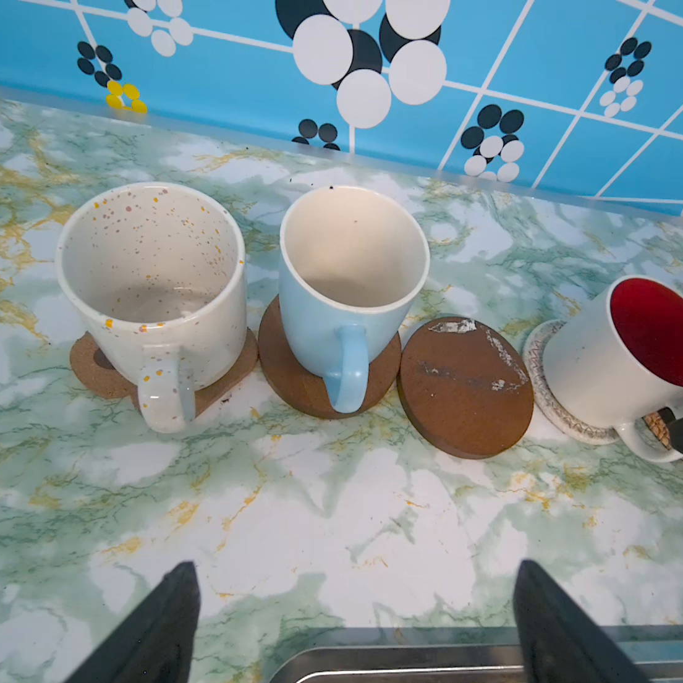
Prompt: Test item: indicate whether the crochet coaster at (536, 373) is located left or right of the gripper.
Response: Right

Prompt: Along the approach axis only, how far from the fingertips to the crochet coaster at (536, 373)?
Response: 9.2 in

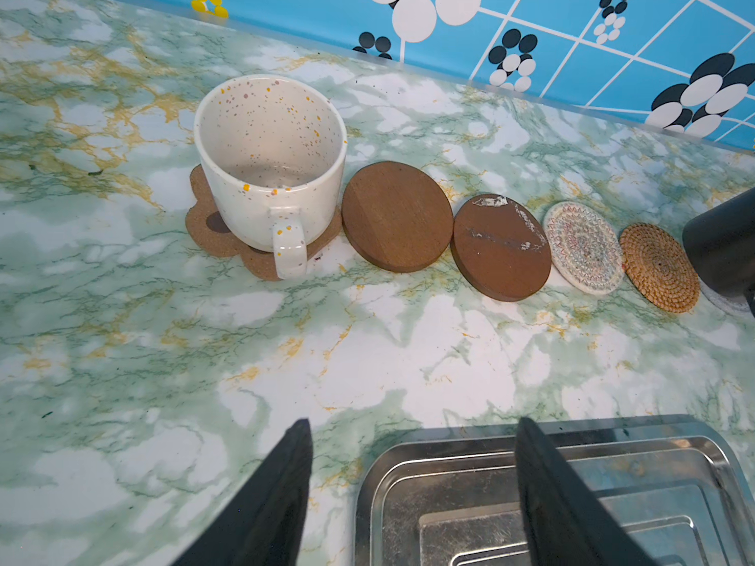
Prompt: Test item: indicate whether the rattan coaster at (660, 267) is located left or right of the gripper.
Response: Right

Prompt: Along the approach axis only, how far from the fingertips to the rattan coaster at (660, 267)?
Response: 11.1 in

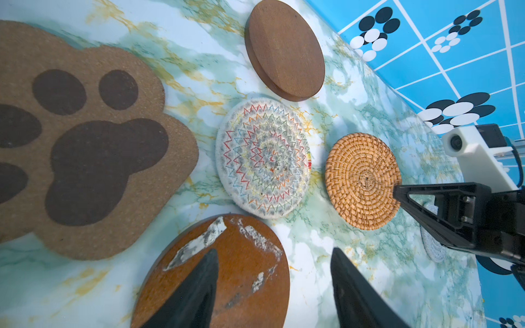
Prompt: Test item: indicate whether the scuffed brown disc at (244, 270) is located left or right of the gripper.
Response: Left

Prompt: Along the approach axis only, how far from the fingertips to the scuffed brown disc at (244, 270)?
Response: 1.0 in

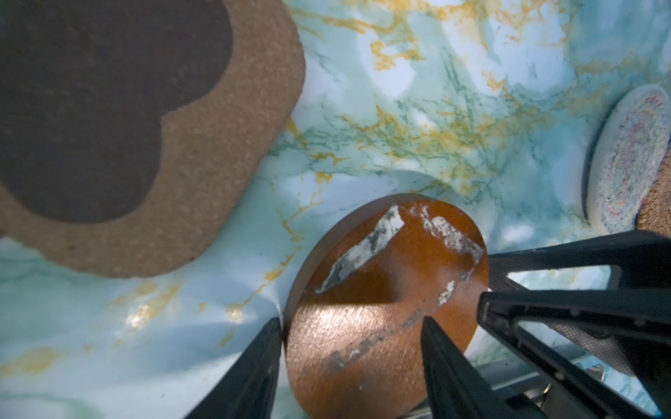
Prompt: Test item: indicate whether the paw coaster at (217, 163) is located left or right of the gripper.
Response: Left

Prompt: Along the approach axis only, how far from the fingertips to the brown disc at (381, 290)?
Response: 0.4 in

